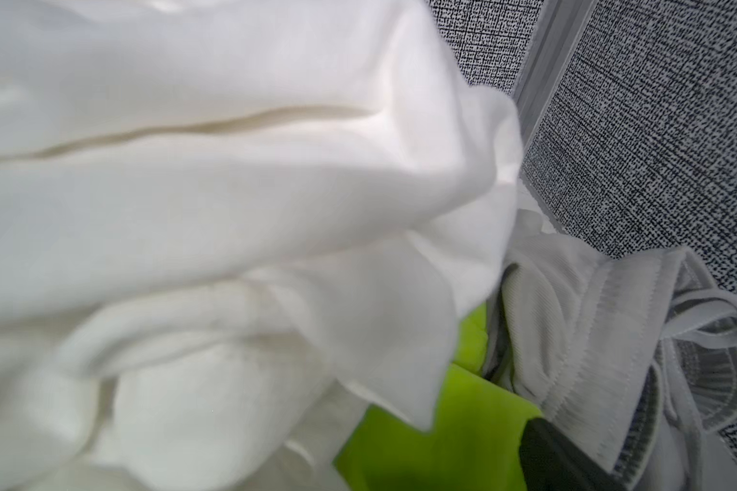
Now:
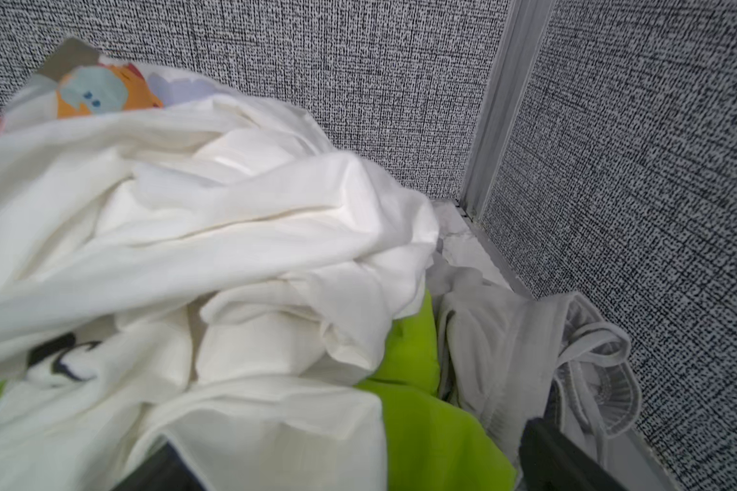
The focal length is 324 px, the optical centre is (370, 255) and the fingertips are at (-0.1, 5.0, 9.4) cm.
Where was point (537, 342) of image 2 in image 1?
[630, 312]
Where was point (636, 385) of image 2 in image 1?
out of view
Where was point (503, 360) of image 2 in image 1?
[579, 334]
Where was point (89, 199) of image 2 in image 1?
out of view
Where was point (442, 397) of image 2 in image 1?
[488, 375]
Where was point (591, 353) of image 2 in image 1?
[698, 330]
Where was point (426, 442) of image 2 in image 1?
[476, 436]
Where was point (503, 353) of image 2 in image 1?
[579, 324]
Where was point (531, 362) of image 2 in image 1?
[621, 339]
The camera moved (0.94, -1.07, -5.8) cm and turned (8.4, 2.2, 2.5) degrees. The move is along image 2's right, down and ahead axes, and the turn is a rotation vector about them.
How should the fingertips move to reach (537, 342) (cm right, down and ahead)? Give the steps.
Same point in image 1: (630, 312)
Lens distortion: small
Corrected for the turn = (630, 312) rotated by (-8.4, -2.2, -2.5) degrees = (622, 349)
Disparity in x = 622 - 537 = 85 px
Pixels from centre = 622 - 370 = 252 px
Depth = (focal length * move right - pixels from centre * move ahead) / disparity = (324 * 0.94 - 252 * (-5.8)) / 85 = (304.56 - (-1461.6)) / 85 = 1766.16 / 85 = 20.8 cm
Right of the camera: about 10.9 cm
Down from the camera: about 5.2 cm
From the fingertips = (right, down, depth) - fingertips = (10.9, 5.2, 20.8) - (-0.1, 5.0, 9.4) = (11.0, 0.2, 11.4) cm
Between the fingers? no
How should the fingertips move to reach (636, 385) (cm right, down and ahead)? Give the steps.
Same point in image 1: out of view, so can't triangulate
Depth by eye: about 23.2 cm
Right of the camera: about 19.2 cm
Down from the camera: about 8.8 cm
From the fingertips = (right, down, depth) - fingertips = (19.2, 8.8, 23.2) - (-0.1, 5.0, 9.4) = (19.3, 3.8, 13.8) cm
Between the fingers? no
